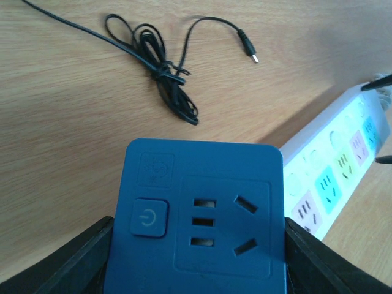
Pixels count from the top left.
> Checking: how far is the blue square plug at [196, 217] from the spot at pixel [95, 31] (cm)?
13.9
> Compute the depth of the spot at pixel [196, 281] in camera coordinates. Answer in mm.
75
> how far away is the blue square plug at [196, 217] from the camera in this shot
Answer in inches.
3.2
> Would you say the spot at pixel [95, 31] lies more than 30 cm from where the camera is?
Nope.
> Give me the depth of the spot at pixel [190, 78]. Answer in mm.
189
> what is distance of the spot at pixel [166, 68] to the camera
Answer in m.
0.164
